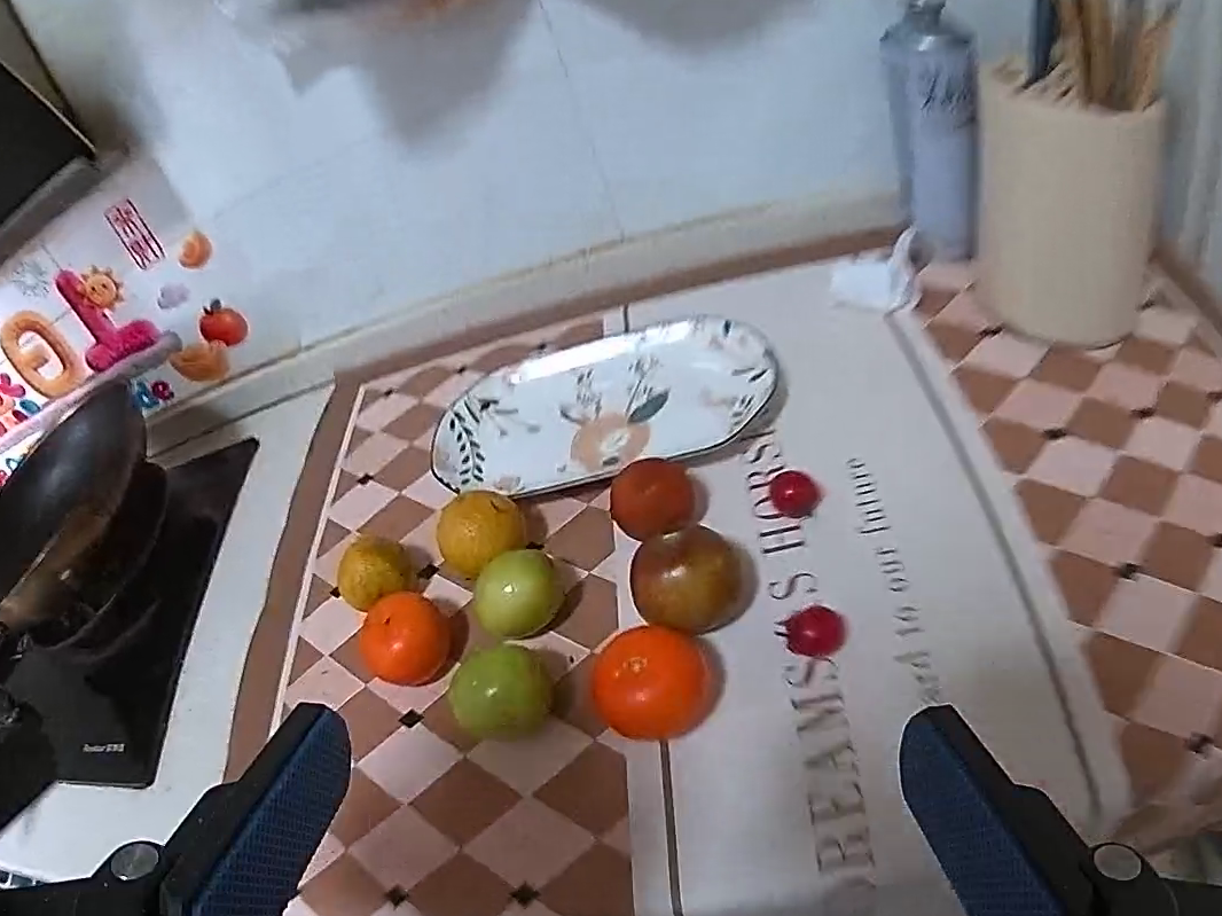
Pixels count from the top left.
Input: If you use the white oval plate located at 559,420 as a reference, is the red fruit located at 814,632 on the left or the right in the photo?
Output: Right.
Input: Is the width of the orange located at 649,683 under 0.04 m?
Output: No.
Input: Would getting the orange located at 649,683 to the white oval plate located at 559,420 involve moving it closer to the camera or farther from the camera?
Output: Farther.
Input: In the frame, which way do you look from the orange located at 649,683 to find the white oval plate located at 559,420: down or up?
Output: Up.
